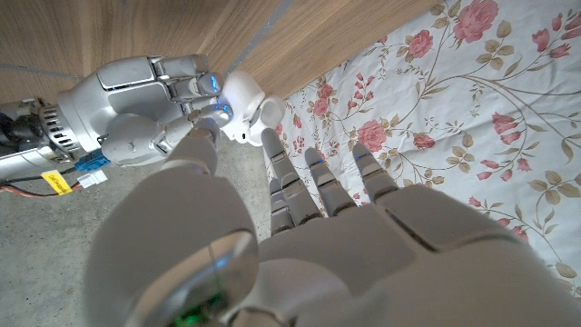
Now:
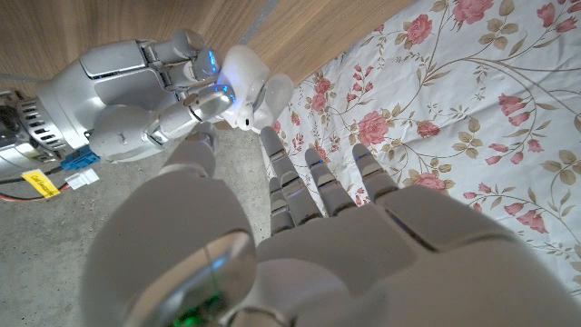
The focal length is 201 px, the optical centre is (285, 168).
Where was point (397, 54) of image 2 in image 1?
[398, 66]
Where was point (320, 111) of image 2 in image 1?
[321, 115]
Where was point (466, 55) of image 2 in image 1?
[463, 73]
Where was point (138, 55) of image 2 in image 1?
[148, 70]
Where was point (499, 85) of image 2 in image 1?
[493, 104]
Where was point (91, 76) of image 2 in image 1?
[105, 88]
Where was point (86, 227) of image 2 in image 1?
[90, 215]
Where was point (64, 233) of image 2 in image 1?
[69, 220]
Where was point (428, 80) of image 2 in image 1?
[427, 94]
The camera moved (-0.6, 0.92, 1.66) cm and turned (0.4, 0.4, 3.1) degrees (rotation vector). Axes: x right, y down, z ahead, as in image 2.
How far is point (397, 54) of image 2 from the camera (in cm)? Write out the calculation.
Same point in image 1: (398, 66)
Lens distortion: small, but non-square pixels can throw off triangulation
Depth by eye ≈ 46.8 cm
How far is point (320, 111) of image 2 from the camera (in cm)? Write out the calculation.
Same point in image 1: (321, 115)
Lens distortion: small
With the camera's turn undone = (321, 115) rotated by (-0.4, -0.4, -3.1) degrees = (317, 115)
Disparity in y = 115 - 111 = 4 px, too small to triangulate
Depth by eye ≈ 65.1 cm
